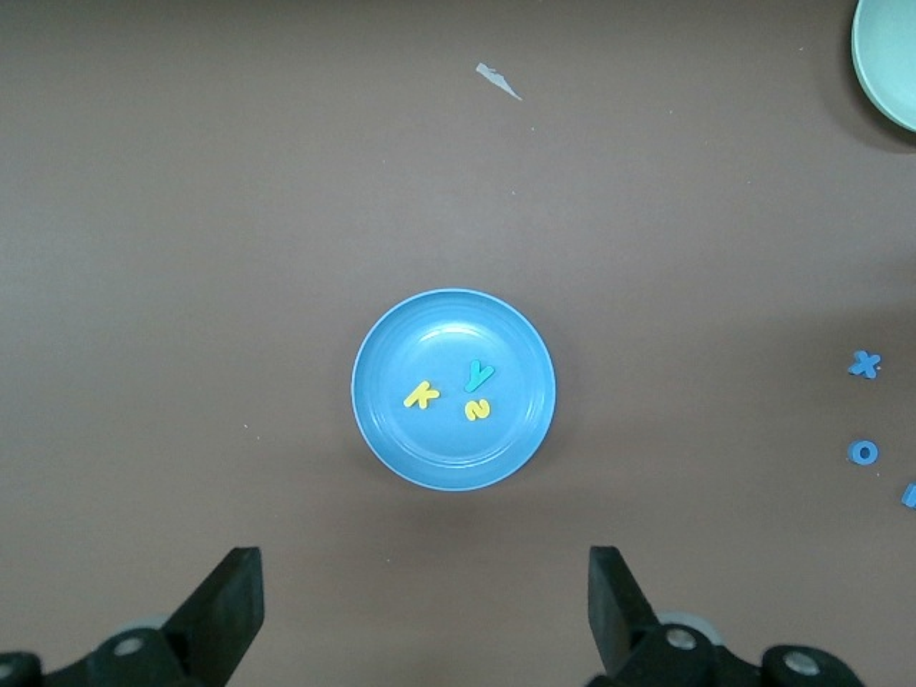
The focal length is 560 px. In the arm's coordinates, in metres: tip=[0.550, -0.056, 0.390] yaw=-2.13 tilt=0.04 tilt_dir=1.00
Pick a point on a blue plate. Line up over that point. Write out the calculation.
Blue plate: at (452, 371)
Where the gripper would land: (467, 377)
Gap right in the picture: about -0.015 m
Gap up in the picture: about 0.006 m
Picture right, in the arm's axes = (cos(yaw), sin(yaw)) = (cos(-2.13), sin(-2.13)) = (-0.531, -0.848)
Picture up, in the arm's axes = (-sin(yaw), cos(yaw)) = (0.848, -0.531)
Move = gap right * picture right + gap up * picture up = -0.015 * (-0.531, -0.848) + 0.006 * (0.848, -0.531) = (0.013, 0.010) m
New position = tip + move = (0.550, -0.056) + (0.013, 0.010) = (0.563, -0.046) m
Distance to move = sqrt(0.013^2 + 0.010^2) = 0.016 m
Lined up to begin with (within 0.02 m)? 0.016 < 0.02, so yes
